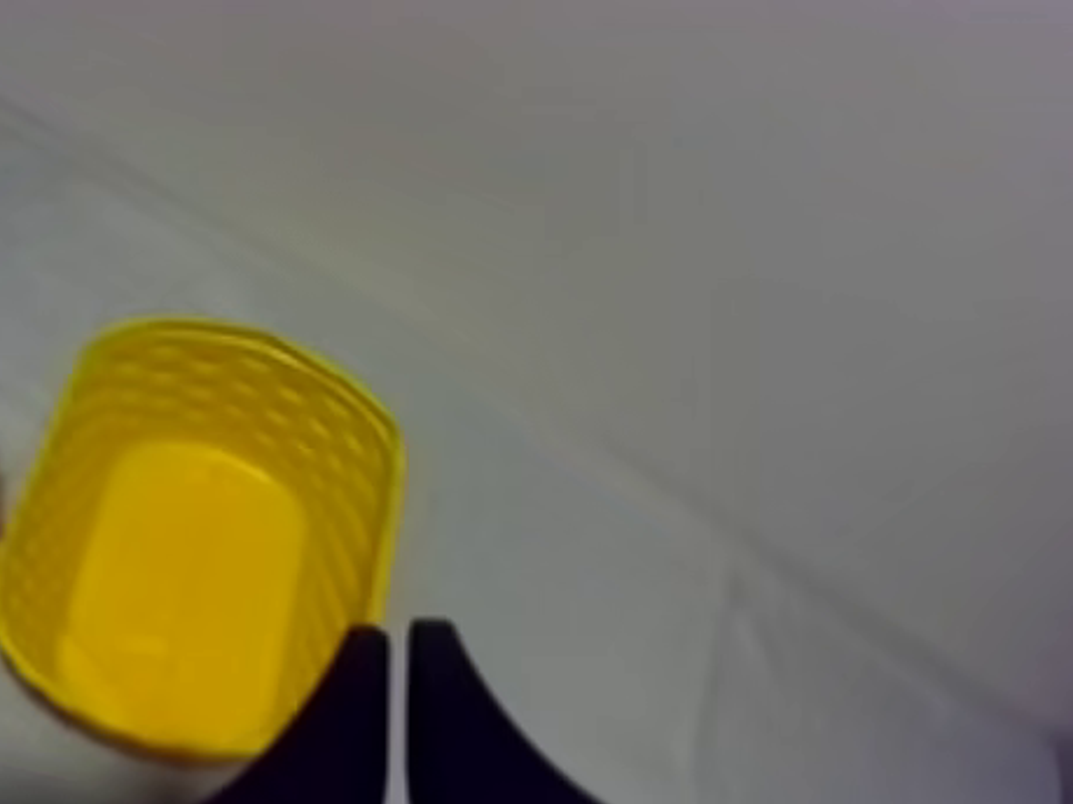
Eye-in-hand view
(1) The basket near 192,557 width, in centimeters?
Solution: ~18.1 cm
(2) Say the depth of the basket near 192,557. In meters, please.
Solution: ~0.510 m
